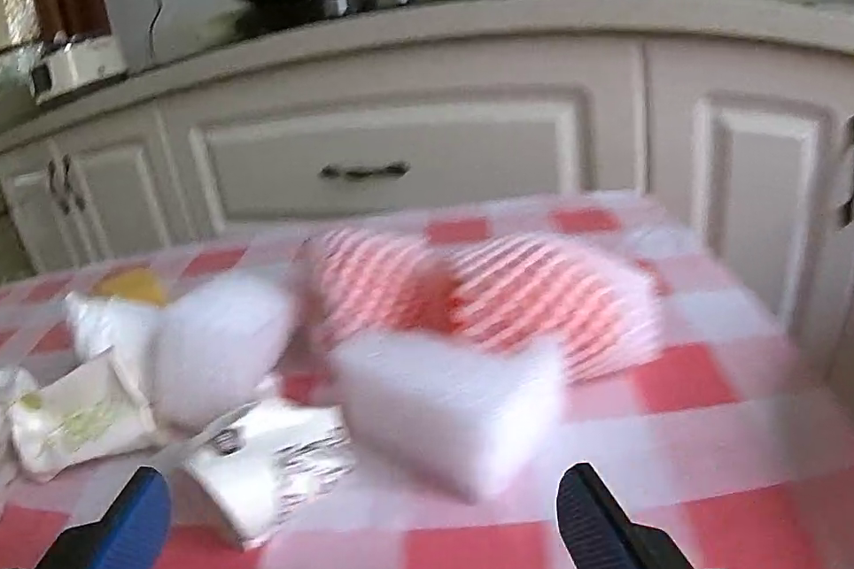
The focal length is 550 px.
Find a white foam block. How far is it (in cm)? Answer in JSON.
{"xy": [466, 416], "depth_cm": 19.9}
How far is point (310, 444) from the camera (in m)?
0.21
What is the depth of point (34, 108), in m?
1.45
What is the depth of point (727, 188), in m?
0.51
